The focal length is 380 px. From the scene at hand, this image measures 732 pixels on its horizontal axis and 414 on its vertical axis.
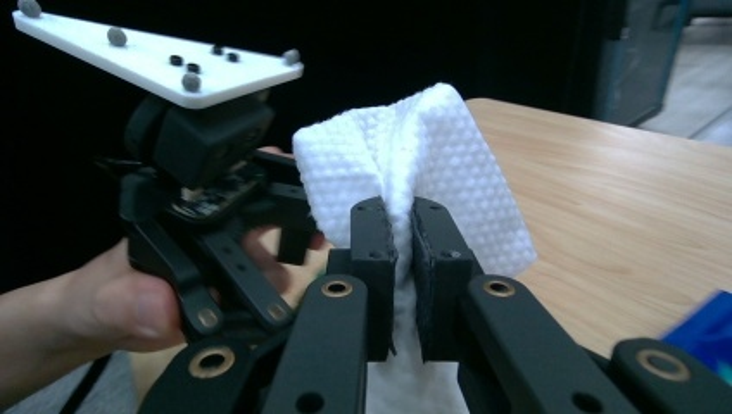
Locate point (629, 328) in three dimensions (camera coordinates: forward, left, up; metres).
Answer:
(0.250, -0.178, -0.082)

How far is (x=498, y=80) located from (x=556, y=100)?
0.218 m

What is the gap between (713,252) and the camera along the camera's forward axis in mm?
289

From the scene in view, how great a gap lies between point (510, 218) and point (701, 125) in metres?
2.136

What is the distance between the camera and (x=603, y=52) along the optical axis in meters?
1.242

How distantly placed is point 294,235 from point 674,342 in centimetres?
22.1

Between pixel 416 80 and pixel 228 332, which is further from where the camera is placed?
pixel 416 80

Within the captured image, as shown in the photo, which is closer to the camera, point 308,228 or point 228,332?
point 228,332

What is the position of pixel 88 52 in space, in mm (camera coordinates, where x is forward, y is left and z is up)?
(116, 86, 48)

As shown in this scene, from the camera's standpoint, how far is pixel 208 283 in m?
0.141

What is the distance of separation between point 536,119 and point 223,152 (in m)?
0.514

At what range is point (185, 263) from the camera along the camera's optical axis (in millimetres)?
131

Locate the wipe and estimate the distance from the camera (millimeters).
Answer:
[415,164], 105 millimeters

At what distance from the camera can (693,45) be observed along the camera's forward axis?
8.265 ft

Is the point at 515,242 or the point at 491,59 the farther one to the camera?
the point at 491,59

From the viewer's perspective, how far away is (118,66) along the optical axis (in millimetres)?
115

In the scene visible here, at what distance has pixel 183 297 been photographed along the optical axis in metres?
0.126

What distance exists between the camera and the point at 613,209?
351 millimetres
